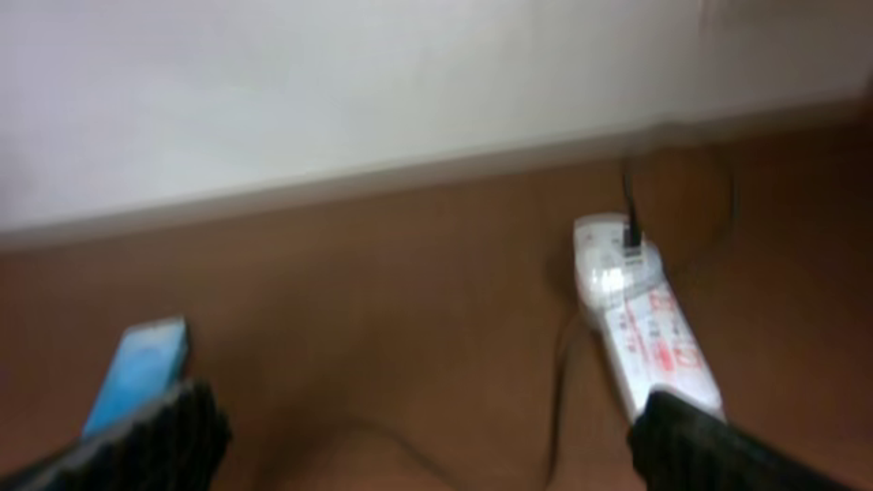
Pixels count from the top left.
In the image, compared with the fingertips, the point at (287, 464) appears lower.
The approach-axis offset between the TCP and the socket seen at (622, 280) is 0.257 meters.
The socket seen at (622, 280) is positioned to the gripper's right.
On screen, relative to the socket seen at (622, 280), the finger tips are lower.
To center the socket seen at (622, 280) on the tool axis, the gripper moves 0.159 meters right and 0.112 meters down.
